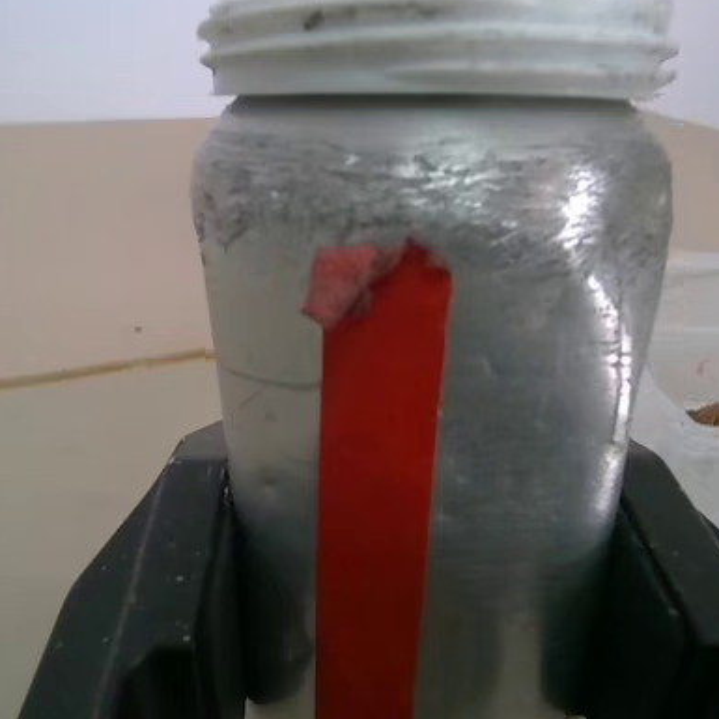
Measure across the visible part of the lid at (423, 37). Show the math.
Actual size ≈ 4.0 cm
Edges: (200, 35), (667, 40)
Size in the image = √((667 - 200)² + (40 - 35)²) = 467 px
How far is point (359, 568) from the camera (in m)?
0.063
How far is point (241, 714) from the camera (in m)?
0.077
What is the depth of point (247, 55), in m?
0.062
